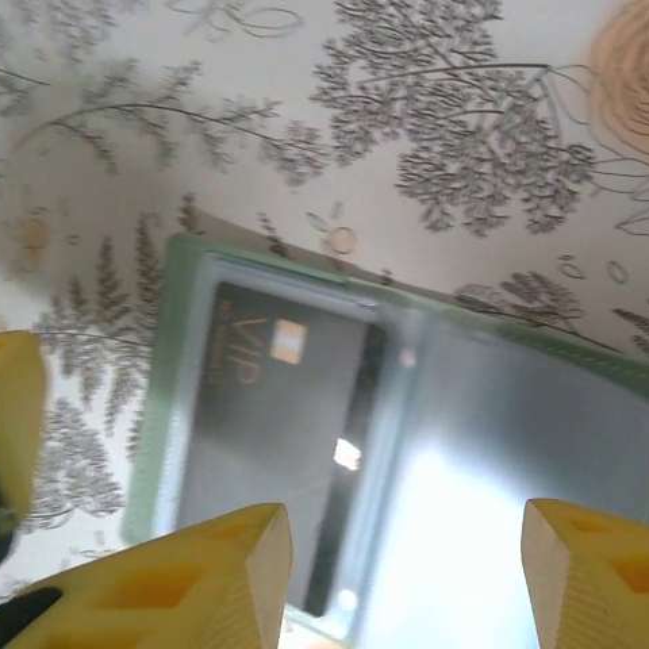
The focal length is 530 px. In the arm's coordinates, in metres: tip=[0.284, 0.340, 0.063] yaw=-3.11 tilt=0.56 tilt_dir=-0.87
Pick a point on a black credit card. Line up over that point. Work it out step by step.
Black credit card: pixel (290, 375)
Where the gripper would land: (469, 460)
Offset right in the image ≈ -0.047 m
Offset up in the image ≈ 0.022 m
Image right, in the arm's axes = (cos(yaw), sin(yaw)) = (cos(-3.11), sin(-3.11)) = (-1.000, -0.032)
Image up, in the arm's axes = (-sin(yaw), cos(yaw)) = (0.032, -1.000)
Move = offset right × image right + offset up × image up = -0.047 × (-1.000, -0.032) + 0.022 × (0.032, -1.000) = (0.048, -0.020) m
New position = tip + move = (0.284, 0.340) + (0.048, -0.020) = (0.332, 0.320) m
Length of the move = √(0.048² + (-0.020)²) = 0.052 m
Lined up to begin with (within 0.02 m)? 0.052 ≥ 0.02, so no
